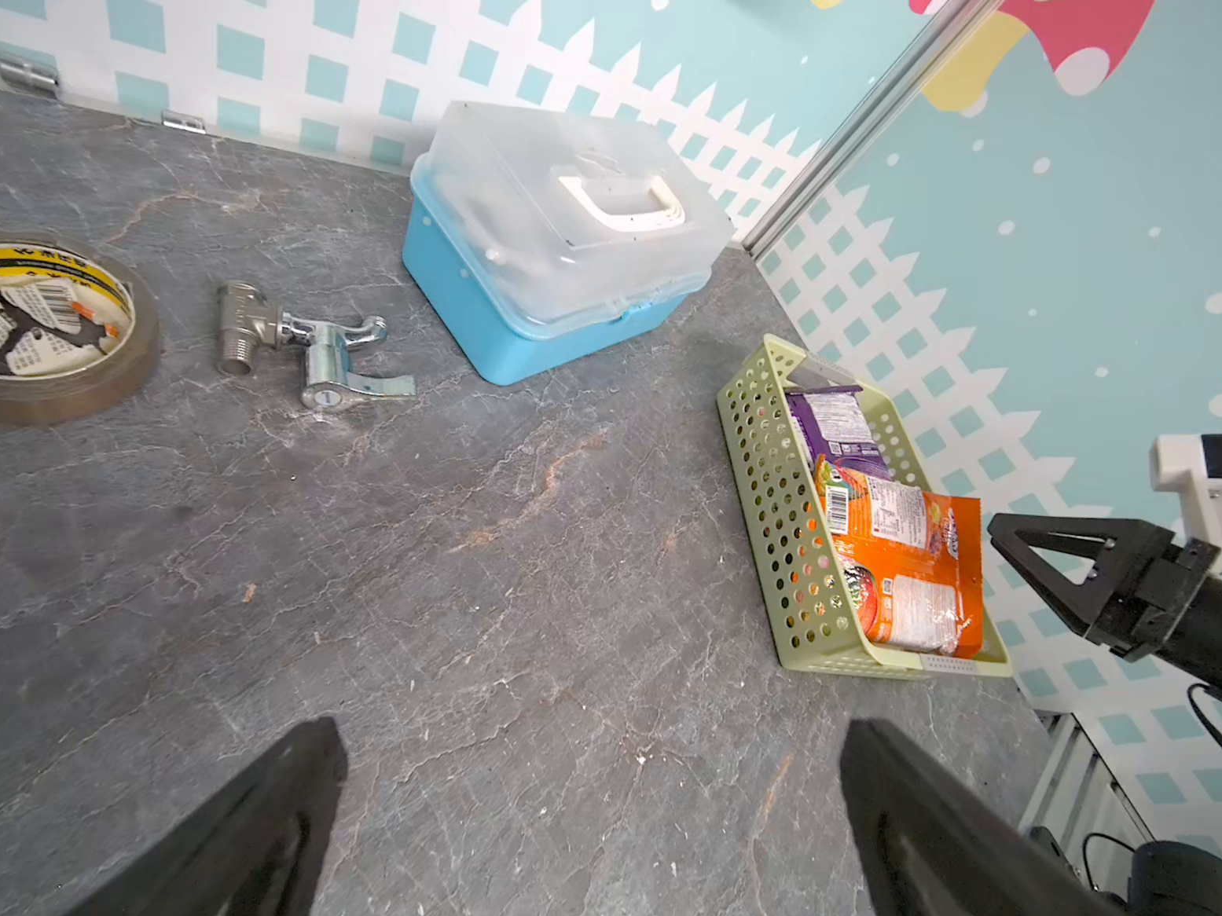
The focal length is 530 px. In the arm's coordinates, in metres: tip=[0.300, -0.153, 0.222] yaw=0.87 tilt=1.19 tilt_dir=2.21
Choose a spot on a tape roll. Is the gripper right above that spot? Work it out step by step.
Tape roll: at (12, 325)
Spot straight below the gripper: (361, 839)
Gap right in the picture ≈ -0.214 m
Gap up in the picture ≈ 0.187 m
Picture right, in the arm's axes = (cos(yaw), sin(yaw)) = (cos(0.87), sin(0.87)) = (0.645, 0.764)
Picture up, in the arm's axes = (-sin(yaw), cos(yaw)) = (-0.764, 0.645)
Move = gap right × picture right + gap up × picture up = -0.214 × (0.645, 0.764) + 0.187 × (-0.764, 0.645) = (-0.281, -0.043) m
New position = tip + move = (0.300, -0.153) + (-0.281, -0.043) = (0.019, -0.196) m
Distance to move = √((-0.281)² + (-0.043)²) = 0.284 m
Lined up (within 0.02 m)? 0.284 ≥ 0.02, so no
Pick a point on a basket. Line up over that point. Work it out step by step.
Basket: at (813, 620)
Spot straight below the gripper: (361, 839)
Gap right in the picture ≈ 0.290 m
Gap up in the picture ≈ 0.134 m
Picture right, in the arm's axes = (cos(yaw), sin(yaw)) = (cos(0.87), sin(0.87)) = (0.645, 0.764)
Picture up, in the arm's axes = (-sin(yaw), cos(yaw)) = (-0.764, 0.645)
Move = gap right × picture right + gap up × picture up = 0.290 × (0.645, 0.764) + 0.134 × (-0.764, 0.645) = (0.085, 0.308) m
New position = tip + move = (0.300, -0.153) + (0.085, 0.308) = (0.385, 0.155) m
Distance to move = √(0.085² + 0.308²) = 0.320 m
Lined up already (within 0.02 m)? 0.320 ≥ 0.02, so no
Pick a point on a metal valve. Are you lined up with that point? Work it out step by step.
Metal valve: at (253, 322)
Spot straight below the gripper: (361, 839)
Gap right in the picture ≈ -0.125 m
Gap up in the picture ≈ 0.235 m
Picture right, in the arm's axes = (cos(yaw), sin(yaw)) = (cos(0.87), sin(0.87)) = (0.645, 0.764)
Picture up, in the arm's axes = (-sin(yaw), cos(yaw)) = (-0.764, 0.645)
Move = gap right × picture right + gap up × picture up = -0.125 × (0.645, 0.764) + 0.235 × (-0.764, 0.645) = (-0.260, 0.056) m
New position = tip + move = (0.300, -0.153) + (-0.260, 0.056) = (0.040, -0.097) m
Distance to move = √((-0.260)² + 0.056²) = 0.266 m
Lined up (within 0.02 m)? 0.266 ≥ 0.02, so no
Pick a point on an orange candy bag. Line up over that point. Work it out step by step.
Orange candy bag: at (908, 544)
Spot straight below the gripper: (361, 839)
Gap right in the picture ≈ 0.376 m
Gap up in the picture ≈ 0.194 m
Picture right, in the arm's axes = (cos(yaw), sin(yaw)) = (cos(0.87), sin(0.87)) = (0.645, 0.764)
Picture up, in the arm's axes = (-sin(yaw), cos(yaw)) = (-0.764, 0.645)
Move = gap right × picture right + gap up × picture up = 0.376 × (0.645, 0.764) + 0.194 × (-0.764, 0.645) = (0.094, 0.412) m
New position = tip + move = (0.300, -0.153) + (0.094, 0.412) = (0.394, 0.259) m
Distance to move = √(0.094² + 0.412²) = 0.423 m
Lined up already (within 0.02 m)? 0.423 ≥ 0.02, so no
